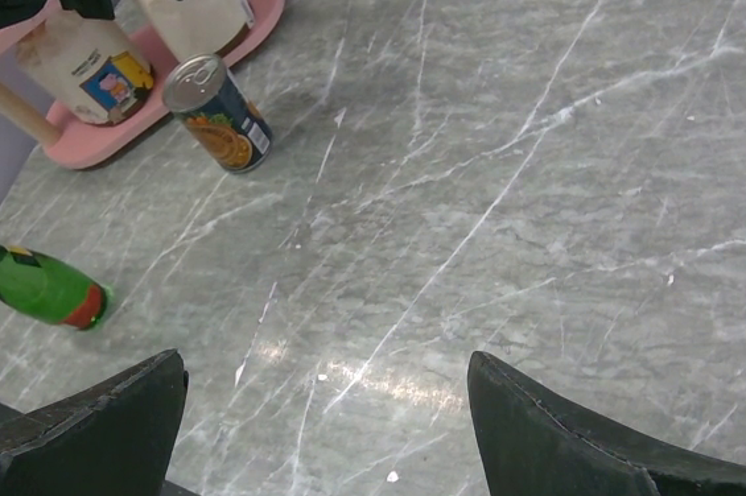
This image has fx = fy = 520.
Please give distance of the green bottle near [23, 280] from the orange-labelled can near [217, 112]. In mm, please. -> Measured in 3D, the distance from the green bottle near [23, 280] to the orange-labelled can near [217, 112] is 254 mm.
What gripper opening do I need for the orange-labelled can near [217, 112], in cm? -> The breadth of the orange-labelled can near [217, 112] is about 6.7 cm.
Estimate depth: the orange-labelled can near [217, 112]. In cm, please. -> The orange-labelled can near [217, 112] lies at roughly 51.8 cm from the camera.
